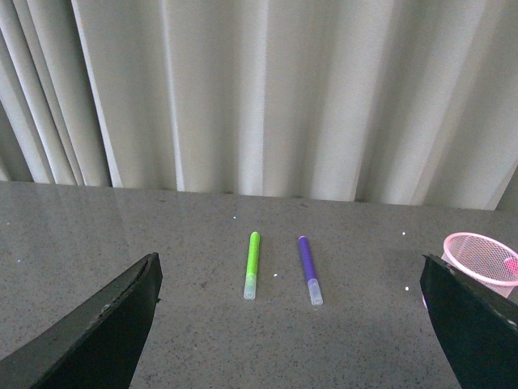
- Name the horizontal direction in the image that the purple pen at (307, 268) should be moved to align with the gripper.
- Left
- Getting the cup at (483, 259) to the purple pen at (307, 268) means moving it which way on screen, right or left?
- Left
